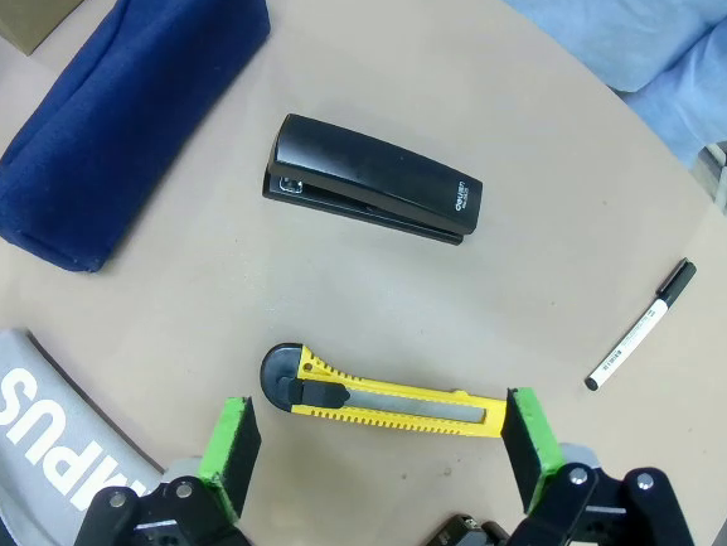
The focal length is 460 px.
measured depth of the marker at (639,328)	27.8 cm
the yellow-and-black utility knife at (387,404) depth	24.8 cm
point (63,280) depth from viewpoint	23.4 cm
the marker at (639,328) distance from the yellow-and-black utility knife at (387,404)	18.6 cm
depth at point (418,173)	22.3 cm
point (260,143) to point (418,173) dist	10.2 cm
